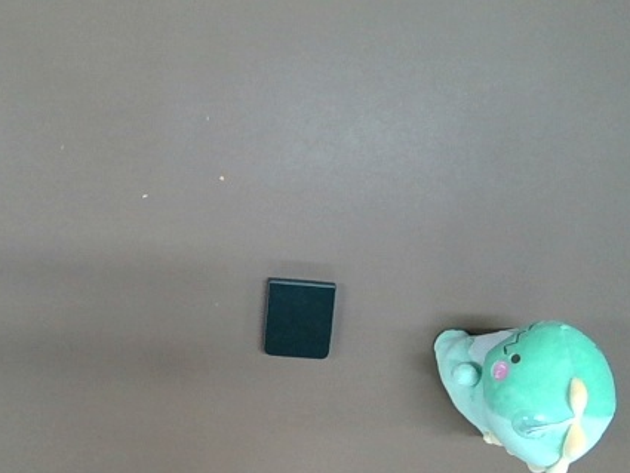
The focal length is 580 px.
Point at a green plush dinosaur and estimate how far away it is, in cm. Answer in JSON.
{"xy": [528, 395], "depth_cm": 46.5}
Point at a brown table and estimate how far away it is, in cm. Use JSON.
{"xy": [67, 174], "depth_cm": 60.2}
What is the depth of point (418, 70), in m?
0.572
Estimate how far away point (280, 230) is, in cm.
60.9
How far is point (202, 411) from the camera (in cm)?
65.3
